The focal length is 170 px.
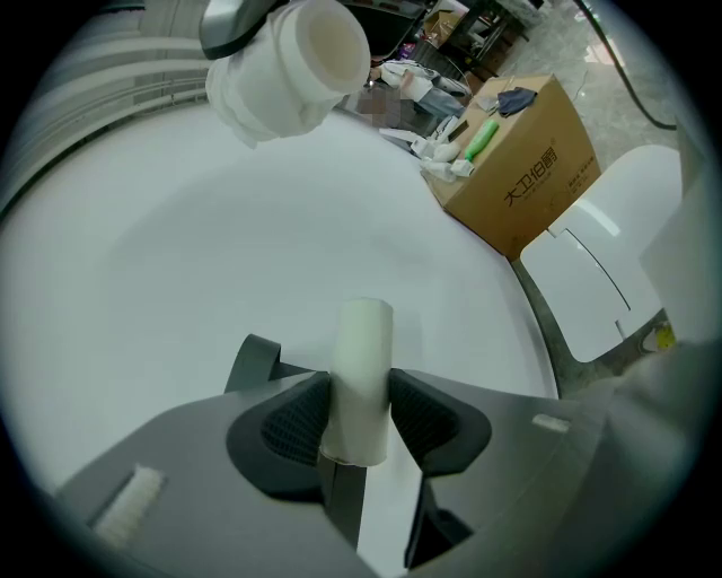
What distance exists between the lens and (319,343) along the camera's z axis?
191mm

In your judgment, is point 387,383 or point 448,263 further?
point 448,263

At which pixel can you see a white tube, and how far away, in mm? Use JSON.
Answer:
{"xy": [366, 349], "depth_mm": 108}

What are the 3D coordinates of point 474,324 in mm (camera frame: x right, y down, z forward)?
(270, 89, 356)

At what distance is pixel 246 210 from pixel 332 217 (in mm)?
157

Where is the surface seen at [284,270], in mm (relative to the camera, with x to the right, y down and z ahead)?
(-103, -23, 219)

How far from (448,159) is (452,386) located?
1.08 metres

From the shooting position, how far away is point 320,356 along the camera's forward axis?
0.18 m

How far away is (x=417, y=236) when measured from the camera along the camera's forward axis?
43.9 cm

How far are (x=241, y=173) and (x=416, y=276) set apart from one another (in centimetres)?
43.8

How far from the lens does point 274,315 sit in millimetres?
183

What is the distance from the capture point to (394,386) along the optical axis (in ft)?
0.34

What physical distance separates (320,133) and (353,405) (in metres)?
1.03

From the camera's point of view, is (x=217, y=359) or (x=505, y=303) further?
(x=505, y=303)

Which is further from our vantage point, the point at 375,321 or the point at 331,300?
the point at 331,300

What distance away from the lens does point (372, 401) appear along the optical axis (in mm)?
101

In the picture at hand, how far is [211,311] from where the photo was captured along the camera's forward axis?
151 millimetres

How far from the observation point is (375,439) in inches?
3.80
